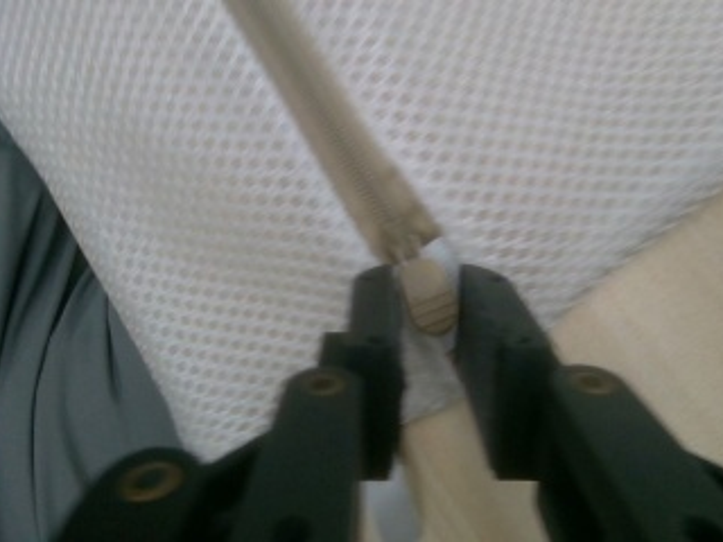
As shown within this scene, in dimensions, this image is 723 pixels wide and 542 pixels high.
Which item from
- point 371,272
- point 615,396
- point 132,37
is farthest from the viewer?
point 132,37

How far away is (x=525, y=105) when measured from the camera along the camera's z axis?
10.5 cm

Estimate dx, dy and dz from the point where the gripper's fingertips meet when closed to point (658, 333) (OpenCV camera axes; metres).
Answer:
(0.062, 0.009, 0.009)

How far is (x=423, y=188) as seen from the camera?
9.9 cm

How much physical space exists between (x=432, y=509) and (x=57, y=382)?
0.515 feet

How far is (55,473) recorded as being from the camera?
18.9 centimetres

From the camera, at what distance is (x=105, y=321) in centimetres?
21.2

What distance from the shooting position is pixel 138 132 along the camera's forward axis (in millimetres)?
115

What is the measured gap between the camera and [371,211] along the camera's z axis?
0.325ft

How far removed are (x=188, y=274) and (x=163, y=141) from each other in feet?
0.100

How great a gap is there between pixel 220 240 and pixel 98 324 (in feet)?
0.452

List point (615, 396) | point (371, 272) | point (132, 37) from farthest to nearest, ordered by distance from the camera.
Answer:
point (132, 37)
point (371, 272)
point (615, 396)

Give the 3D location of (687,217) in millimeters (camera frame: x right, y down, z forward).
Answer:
(77, -13, 112)

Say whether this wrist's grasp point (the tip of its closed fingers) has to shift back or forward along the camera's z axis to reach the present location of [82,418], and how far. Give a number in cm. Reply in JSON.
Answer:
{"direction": "forward", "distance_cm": 8.1}

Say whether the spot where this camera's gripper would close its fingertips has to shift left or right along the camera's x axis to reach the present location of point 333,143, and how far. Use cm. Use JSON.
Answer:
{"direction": "left", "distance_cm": 1.9}

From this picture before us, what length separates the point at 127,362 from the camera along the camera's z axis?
0.650ft

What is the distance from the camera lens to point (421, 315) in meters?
0.092

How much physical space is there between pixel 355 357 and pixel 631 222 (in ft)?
0.236

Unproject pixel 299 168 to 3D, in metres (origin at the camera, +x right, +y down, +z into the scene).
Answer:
(-0.013, -0.021, 0.101)

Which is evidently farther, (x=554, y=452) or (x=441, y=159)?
(x=441, y=159)

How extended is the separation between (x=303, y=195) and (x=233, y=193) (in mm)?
15

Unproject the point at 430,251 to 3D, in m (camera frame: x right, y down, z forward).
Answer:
(0.014, -0.004, 0.096)

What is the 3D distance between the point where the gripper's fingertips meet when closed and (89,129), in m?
0.092

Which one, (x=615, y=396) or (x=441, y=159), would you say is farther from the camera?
(x=441, y=159)

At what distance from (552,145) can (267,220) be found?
63 mm

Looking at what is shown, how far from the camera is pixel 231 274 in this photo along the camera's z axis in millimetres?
104
